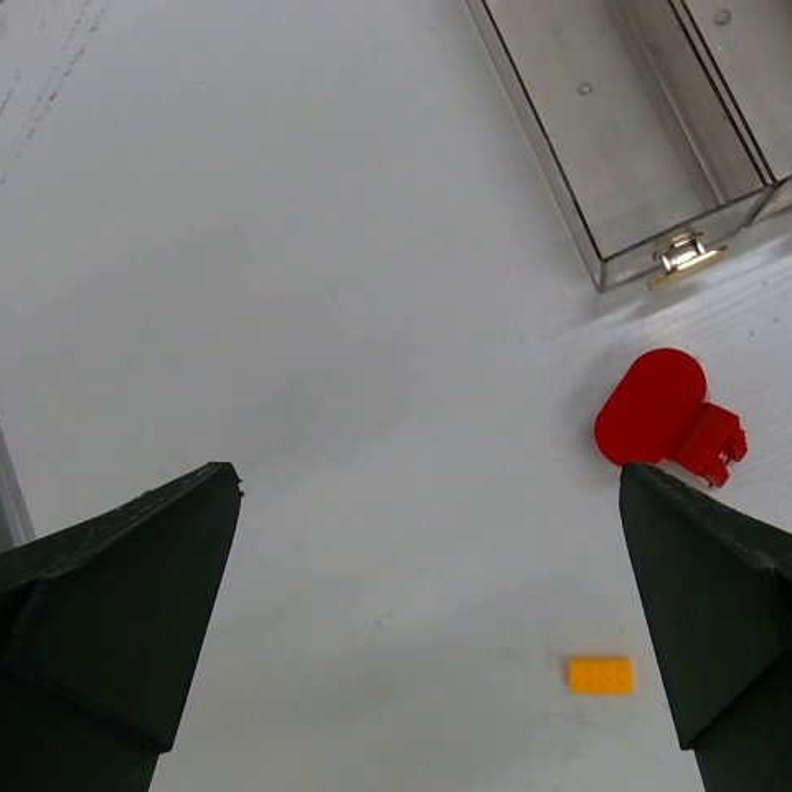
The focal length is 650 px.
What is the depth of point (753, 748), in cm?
8.6
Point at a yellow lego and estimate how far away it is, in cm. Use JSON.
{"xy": [593, 675], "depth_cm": 33.7}
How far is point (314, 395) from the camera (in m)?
0.38
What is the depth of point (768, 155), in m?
0.34
